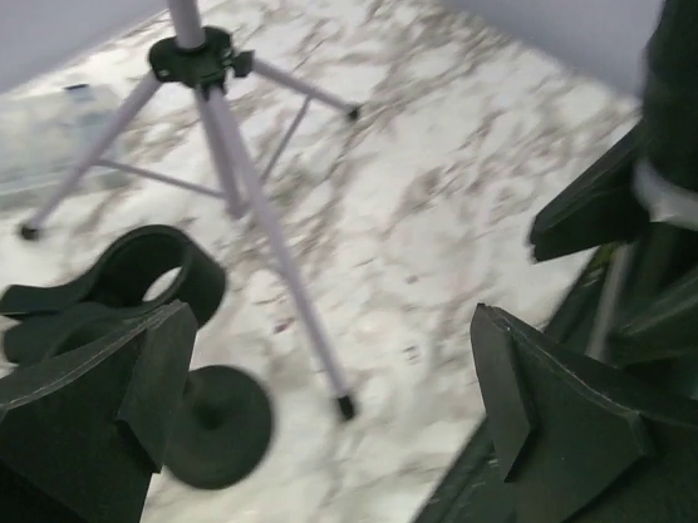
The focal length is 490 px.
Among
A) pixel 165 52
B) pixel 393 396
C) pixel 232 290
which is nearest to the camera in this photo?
pixel 165 52

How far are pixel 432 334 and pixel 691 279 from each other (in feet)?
1.327

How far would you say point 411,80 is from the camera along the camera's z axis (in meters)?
0.702

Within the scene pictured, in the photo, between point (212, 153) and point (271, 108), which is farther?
point (271, 108)

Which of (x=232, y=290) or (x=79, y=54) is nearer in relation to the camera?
(x=232, y=290)

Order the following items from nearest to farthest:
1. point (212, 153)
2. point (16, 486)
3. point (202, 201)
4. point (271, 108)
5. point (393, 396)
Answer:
point (16, 486), point (212, 153), point (393, 396), point (202, 201), point (271, 108)

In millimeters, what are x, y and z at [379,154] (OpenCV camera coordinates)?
(39, -137, 629)

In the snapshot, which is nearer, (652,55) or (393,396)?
(652,55)

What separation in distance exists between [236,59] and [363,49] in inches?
16.78

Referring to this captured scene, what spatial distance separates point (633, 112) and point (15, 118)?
818mm

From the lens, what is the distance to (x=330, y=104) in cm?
58.1

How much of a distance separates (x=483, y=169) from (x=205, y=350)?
1.312 feet

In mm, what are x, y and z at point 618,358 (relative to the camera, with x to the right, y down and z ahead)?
(70, 25, 126)

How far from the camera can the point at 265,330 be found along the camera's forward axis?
505 mm

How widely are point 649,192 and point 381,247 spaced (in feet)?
1.449

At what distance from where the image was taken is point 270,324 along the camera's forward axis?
50.8 centimetres

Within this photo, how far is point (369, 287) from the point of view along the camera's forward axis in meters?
0.535

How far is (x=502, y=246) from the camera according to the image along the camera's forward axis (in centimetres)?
57.0

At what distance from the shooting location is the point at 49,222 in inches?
21.85

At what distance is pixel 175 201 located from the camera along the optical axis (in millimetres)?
578

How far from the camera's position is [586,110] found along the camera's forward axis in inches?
27.19

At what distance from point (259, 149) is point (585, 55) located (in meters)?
0.512

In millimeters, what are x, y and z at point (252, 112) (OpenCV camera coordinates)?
(-128, -200, 656)
